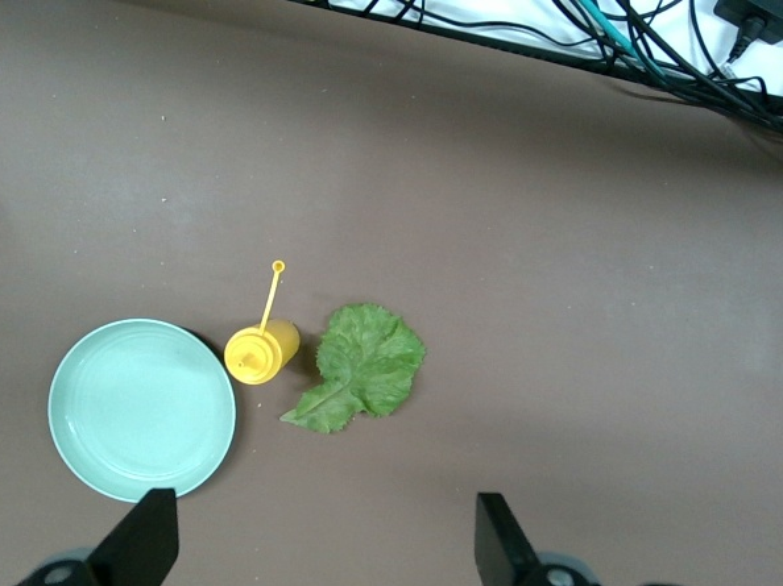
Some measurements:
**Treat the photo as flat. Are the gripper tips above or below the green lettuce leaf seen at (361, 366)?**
In the photo, the gripper tips are below the green lettuce leaf seen at (361, 366).

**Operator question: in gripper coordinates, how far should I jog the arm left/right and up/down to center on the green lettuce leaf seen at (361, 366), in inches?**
It's 0.5 inches to the right and 1.4 inches down in the gripper's frame.

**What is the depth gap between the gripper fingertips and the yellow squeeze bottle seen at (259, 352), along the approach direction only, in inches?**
9.8 inches.

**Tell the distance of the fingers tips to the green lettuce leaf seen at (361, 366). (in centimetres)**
38.5 centimetres away.

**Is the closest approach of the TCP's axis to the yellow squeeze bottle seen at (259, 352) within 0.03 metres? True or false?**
false

